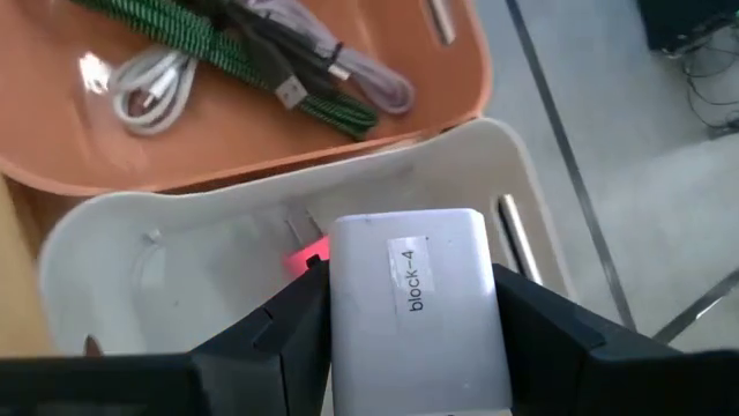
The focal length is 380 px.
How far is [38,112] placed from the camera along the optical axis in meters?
0.166

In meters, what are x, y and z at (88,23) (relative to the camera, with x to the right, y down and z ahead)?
(-0.138, -0.089, 0.177)

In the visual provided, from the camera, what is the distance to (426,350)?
0.079 m

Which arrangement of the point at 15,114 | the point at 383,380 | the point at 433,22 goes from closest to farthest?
the point at 383,380, the point at 15,114, the point at 433,22

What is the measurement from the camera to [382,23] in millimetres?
237

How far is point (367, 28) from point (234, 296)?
0.185 m

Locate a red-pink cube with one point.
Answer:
(303, 257)

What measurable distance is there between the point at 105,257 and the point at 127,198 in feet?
0.073

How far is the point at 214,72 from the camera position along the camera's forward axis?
0.201 meters

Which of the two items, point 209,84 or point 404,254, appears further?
point 209,84

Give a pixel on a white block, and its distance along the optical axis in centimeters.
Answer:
(417, 311), 8.2 centimeters

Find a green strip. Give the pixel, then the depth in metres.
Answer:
[173,34], 0.178 metres

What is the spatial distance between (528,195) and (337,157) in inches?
3.76

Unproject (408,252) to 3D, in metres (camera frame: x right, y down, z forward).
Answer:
(0.007, 0.010, 0.086)

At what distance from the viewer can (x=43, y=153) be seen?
0.163 m

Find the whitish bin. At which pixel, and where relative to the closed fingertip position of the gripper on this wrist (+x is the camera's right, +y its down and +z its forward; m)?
[150,254], offset (-0.116, 0.002, 0.065)

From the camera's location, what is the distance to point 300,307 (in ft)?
0.245

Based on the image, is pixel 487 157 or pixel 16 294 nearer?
pixel 16 294

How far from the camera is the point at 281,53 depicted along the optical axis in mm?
188

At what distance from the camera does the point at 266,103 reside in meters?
0.211
